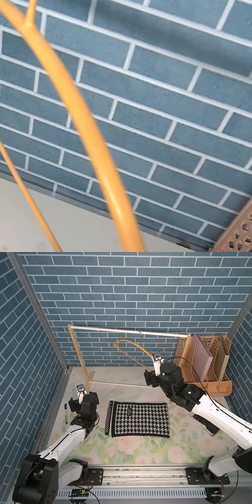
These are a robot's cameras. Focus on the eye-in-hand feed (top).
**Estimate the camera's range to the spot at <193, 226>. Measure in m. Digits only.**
0.615

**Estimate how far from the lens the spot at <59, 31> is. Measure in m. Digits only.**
0.469

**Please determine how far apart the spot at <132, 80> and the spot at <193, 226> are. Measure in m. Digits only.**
0.287

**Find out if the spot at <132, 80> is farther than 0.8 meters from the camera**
No.

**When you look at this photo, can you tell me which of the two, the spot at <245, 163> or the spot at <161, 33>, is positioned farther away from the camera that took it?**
spot at <245, 163>

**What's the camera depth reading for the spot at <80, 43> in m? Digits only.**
0.474

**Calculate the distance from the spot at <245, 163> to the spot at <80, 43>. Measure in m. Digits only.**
0.298

